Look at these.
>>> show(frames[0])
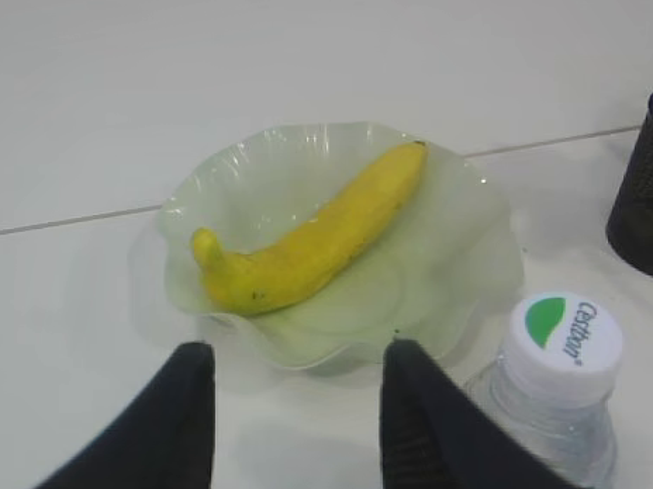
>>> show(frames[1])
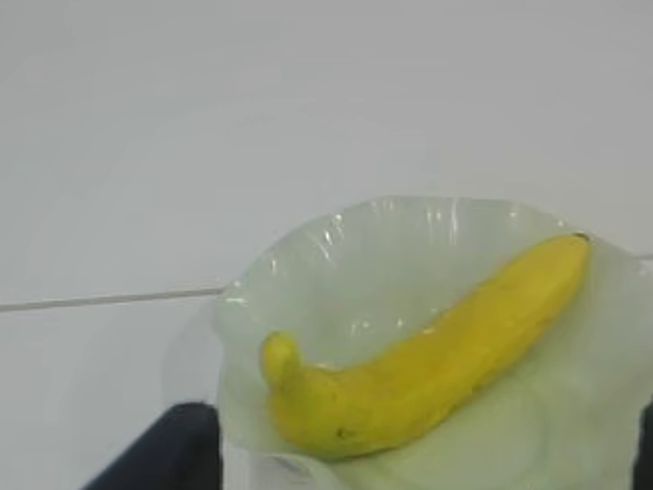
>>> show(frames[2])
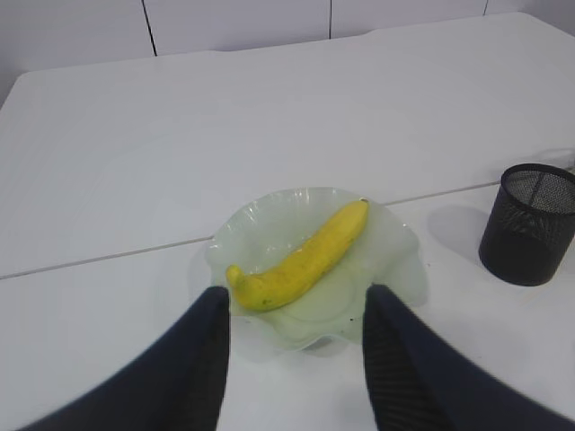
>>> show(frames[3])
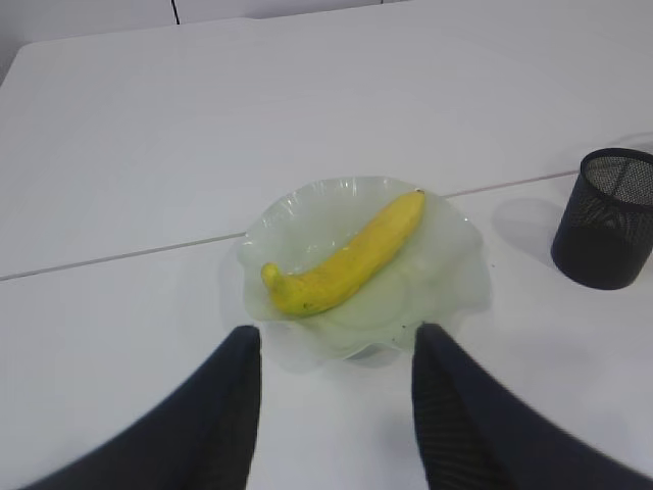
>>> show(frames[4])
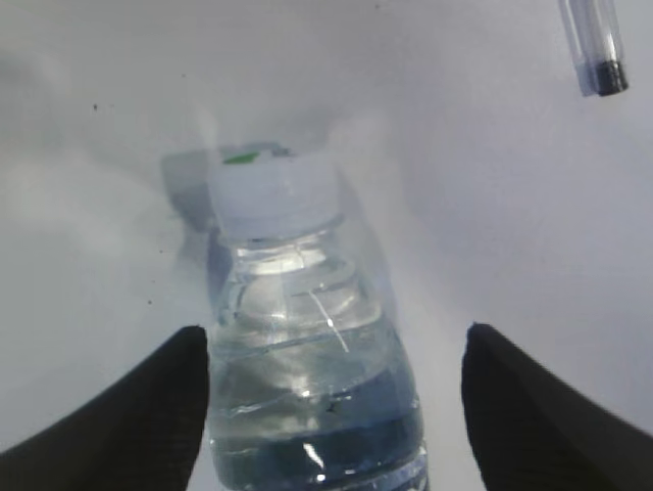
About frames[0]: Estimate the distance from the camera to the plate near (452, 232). 46.1 centimeters
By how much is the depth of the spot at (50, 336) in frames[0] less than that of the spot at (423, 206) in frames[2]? 15.5 centimeters
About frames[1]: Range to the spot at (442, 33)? 79.7 centimeters
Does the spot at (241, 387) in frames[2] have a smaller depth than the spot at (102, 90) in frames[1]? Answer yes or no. yes
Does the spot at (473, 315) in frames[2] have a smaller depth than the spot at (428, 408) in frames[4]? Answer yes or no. no
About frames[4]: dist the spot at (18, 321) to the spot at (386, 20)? 14.7 centimeters
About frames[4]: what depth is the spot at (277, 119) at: 15.1 centimeters
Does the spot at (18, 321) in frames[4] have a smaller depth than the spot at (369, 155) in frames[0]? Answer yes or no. yes
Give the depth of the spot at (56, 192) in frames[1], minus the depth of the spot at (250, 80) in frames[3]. -18.4 centimeters
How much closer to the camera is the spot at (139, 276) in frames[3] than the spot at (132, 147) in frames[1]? 14.6 centimeters
